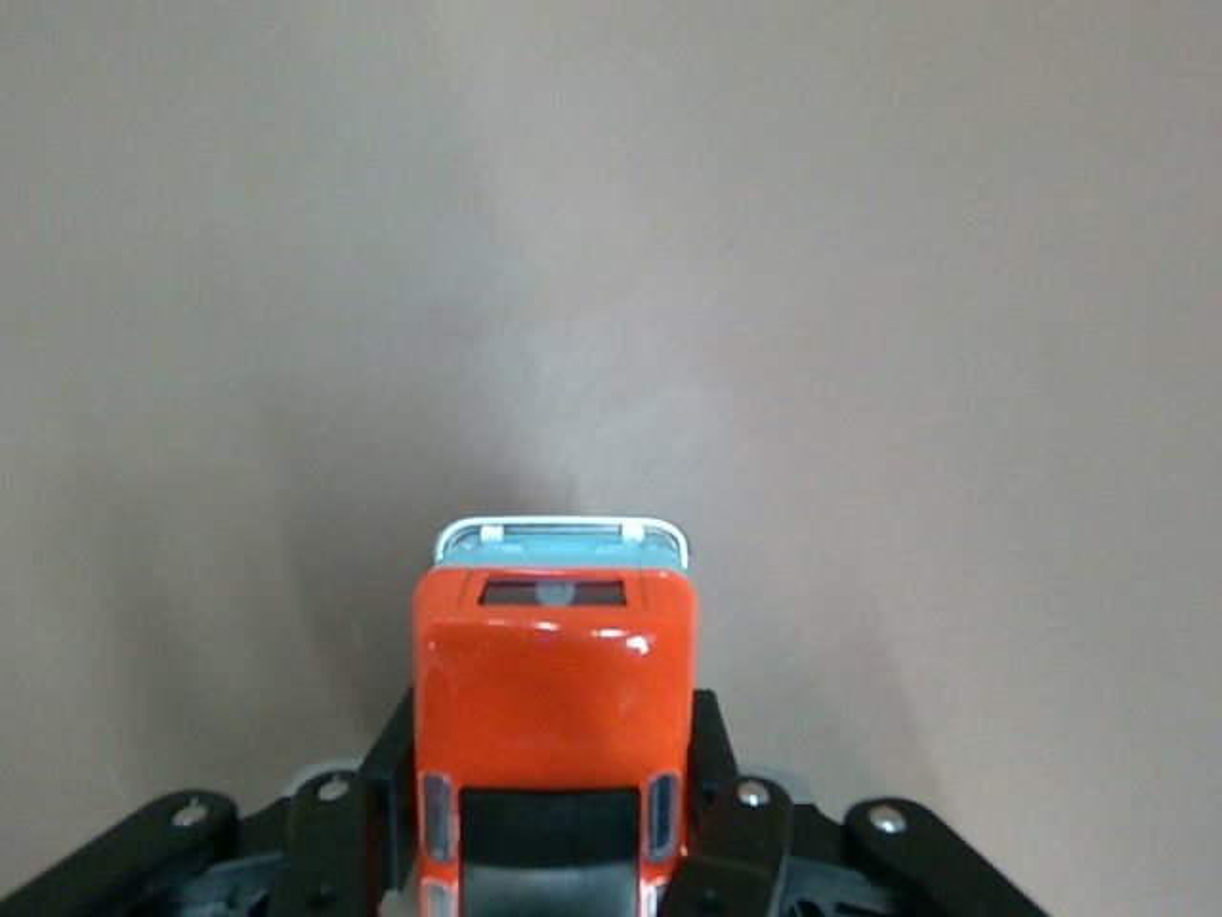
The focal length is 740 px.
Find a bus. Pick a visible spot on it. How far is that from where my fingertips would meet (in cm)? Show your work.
Where the fingertips would meet: at (567, 730), depth: about 16.4 cm
Bus: at (554, 654), depth: about 10.6 cm
Forward = object depth - fingertip depth = 10.6 - 16.4 = -5.8 cm
Right of the fingertips: about 0.2 cm
Down from the fingertips: about -3.2 cm
Total distance = sqrt(forward^2 + right^2 + down^2) = sqrt((-5.8)^2 + 0.2^2 + (-3.2)^2) = 6.6 cm
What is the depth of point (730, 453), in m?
0.220
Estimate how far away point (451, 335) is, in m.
0.206
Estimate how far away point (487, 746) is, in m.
0.109
